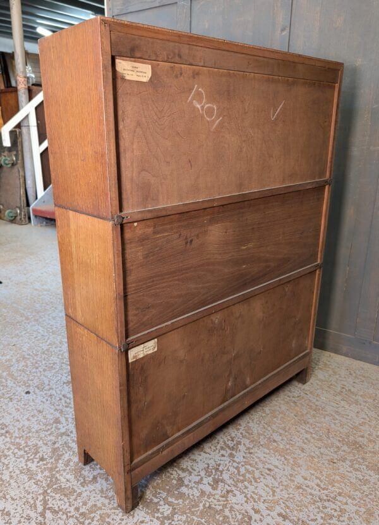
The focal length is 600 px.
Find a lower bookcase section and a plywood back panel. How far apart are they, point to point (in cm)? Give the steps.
Lower bookcase section: at (184, 380), depth ~ 189.7 cm
Plywood back panel: at (218, 132), depth ~ 175.7 cm
Difference in the image plane ~ 75.4 cm
Depth difference = 189.7 - 175.7 = 14.0 cm
Distance = sqrt(difference in the image plane**2 + depth difference**2) = sqrt(75.4**2 + 14.0**2) = 76.7 cm
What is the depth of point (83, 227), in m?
1.67
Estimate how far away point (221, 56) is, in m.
1.68
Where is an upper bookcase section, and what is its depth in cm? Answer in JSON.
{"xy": [179, 119], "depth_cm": 164.5}
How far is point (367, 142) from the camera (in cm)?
241.3
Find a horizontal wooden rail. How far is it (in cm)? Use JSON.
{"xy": [217, 201], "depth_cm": 180.3}
